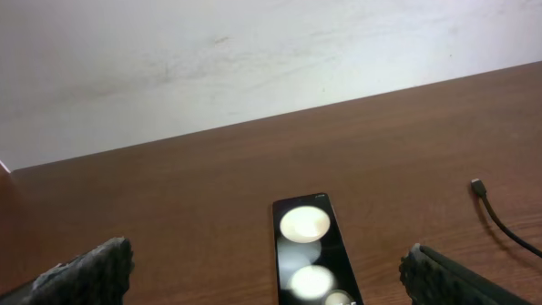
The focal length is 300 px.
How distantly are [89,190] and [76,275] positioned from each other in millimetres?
515

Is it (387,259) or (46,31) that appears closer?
(387,259)

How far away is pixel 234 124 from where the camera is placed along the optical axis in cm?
63.3

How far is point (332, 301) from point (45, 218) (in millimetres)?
462

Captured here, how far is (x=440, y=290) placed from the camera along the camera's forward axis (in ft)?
0.261

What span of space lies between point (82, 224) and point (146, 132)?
0.248m

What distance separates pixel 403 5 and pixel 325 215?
43.5 cm

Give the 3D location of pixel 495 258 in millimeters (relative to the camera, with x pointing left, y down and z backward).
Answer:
(-201, 94, -259)

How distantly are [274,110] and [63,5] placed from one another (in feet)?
1.358

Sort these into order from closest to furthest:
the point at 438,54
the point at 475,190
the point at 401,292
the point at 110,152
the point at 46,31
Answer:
the point at 401,292, the point at 475,190, the point at 46,31, the point at 438,54, the point at 110,152

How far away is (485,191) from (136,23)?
58.5 cm

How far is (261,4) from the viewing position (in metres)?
0.524

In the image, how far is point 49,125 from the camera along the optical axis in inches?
23.84

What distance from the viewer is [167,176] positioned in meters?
0.501

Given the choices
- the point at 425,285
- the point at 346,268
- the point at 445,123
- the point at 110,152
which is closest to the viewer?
the point at 425,285

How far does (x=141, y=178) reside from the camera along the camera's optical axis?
1.669ft

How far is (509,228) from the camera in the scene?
0.282 meters

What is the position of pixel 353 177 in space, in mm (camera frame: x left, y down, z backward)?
(-112, 34, -397)

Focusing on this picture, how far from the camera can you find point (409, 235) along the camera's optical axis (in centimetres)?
29.9

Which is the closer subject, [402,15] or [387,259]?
[387,259]

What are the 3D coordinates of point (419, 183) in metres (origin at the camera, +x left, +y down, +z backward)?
(-0.184, 0.038, -0.363)

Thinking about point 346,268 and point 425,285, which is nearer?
point 425,285

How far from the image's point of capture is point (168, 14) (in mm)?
521
